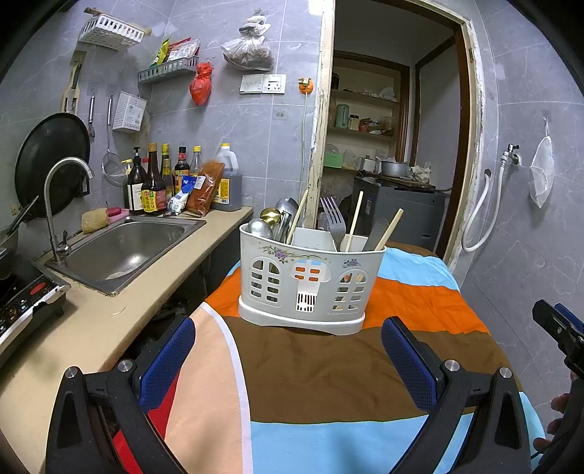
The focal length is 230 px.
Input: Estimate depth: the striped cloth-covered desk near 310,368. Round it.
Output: Approximately 24 cm.
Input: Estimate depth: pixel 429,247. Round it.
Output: Approximately 126 cm.
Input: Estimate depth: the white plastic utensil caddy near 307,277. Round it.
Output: Approximately 26 cm.
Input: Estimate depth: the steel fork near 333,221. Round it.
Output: Approximately 30 cm.
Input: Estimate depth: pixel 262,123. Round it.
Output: Approximately 74 cm.
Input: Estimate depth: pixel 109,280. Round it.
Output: Approximately 34 cm.
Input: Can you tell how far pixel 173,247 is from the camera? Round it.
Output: Approximately 50 cm.
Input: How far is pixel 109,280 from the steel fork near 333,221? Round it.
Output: Approximately 43 cm.
